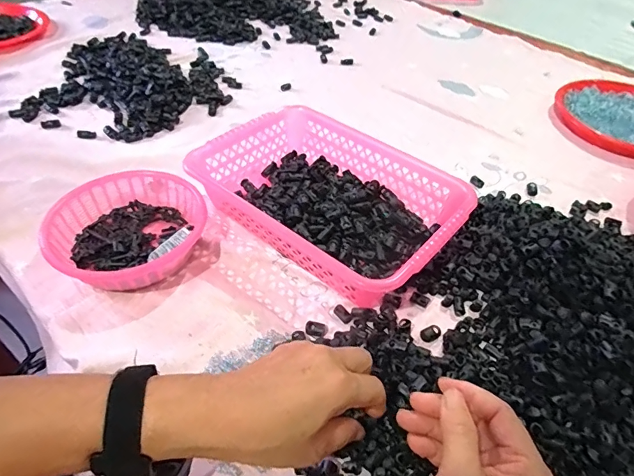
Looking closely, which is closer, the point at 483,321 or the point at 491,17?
the point at 483,321

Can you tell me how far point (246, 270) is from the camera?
48.6 centimetres

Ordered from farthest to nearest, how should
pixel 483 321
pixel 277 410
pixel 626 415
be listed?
pixel 483 321
pixel 626 415
pixel 277 410

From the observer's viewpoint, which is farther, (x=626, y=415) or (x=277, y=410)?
(x=626, y=415)

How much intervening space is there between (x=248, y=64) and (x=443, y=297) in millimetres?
666

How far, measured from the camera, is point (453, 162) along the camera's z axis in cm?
67.1

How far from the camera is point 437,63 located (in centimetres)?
93.5

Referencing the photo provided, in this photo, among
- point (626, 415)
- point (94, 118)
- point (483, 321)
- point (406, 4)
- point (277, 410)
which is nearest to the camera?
point (277, 410)

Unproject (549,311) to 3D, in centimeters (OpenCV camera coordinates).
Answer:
(23.0, 7.3, 41.5)

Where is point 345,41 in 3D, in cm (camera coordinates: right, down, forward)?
(6.7, -46.5, 99.7)

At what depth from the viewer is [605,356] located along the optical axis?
0.377 m

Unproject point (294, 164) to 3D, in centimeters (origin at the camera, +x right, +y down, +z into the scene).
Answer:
(-3.2, -10.5, 60.2)

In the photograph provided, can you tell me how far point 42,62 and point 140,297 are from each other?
657 mm

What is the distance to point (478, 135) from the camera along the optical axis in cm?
72.4

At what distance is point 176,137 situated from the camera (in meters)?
0.676

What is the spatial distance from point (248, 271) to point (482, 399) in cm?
28.6

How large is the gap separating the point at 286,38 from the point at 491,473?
971mm

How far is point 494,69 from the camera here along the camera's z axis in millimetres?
923

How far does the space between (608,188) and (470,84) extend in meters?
0.360

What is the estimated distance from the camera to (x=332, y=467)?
33.8 cm

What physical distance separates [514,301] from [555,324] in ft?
0.152

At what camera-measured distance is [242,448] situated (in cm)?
25.9

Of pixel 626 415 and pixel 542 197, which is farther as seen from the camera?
pixel 542 197
